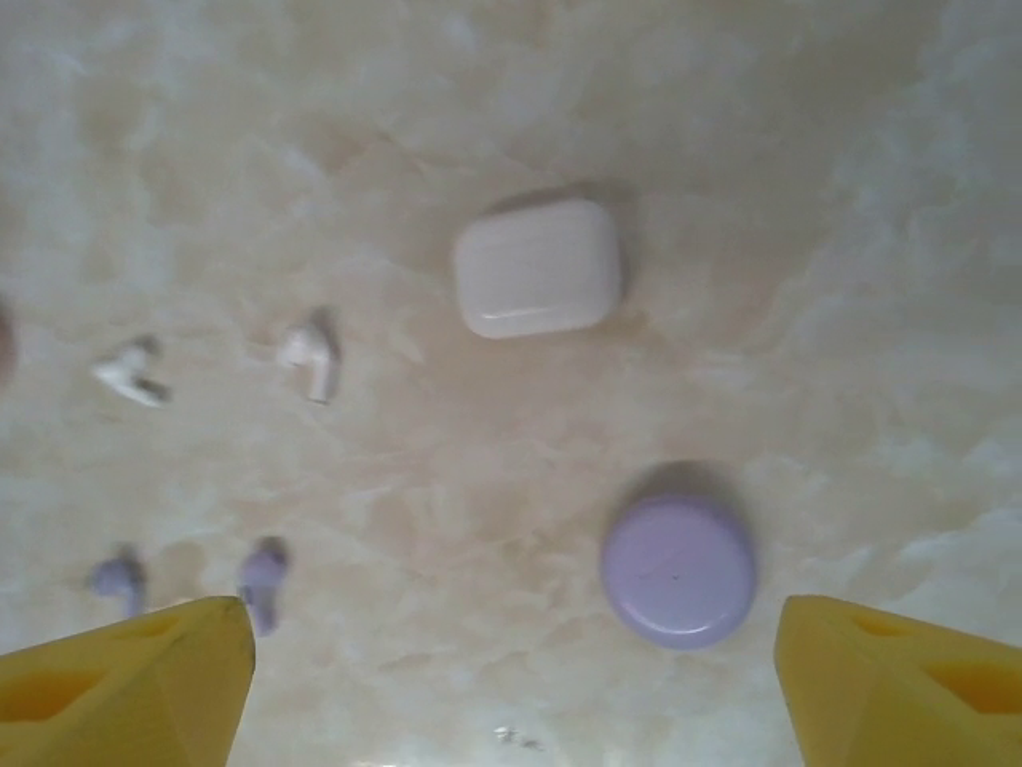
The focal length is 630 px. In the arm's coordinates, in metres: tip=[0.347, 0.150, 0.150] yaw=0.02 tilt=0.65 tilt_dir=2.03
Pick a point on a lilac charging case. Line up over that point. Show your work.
Lilac charging case: at (679, 566)
Spot straight below the gripper: (623, 541)
Offset right in the image ≈ 0.017 m
Offset up in the image ≈ -0.007 m
Image right, in the arm's axes = (cos(yaw), sin(yaw)) = (cos(0.02), sin(0.02)) = (1.000, 0.020)
Image up, in the arm's axes = (-sin(yaw), cos(yaw)) = (-0.020, 1.000)
Move = offset right × image right + offset up × image up = 0.017 × (1.000, 0.020) + (-0.007) × (-0.020, 1.000) = (0.017, -0.007) m
New position = tip + move = (0.347, 0.150) + (0.017, -0.007) = (0.364, 0.143) m
Distance to move = √(0.017² + (-0.007)²) = 0.018 m
Lined up to begin with (within 0.02 m)? 0.018 < 0.02, so yes
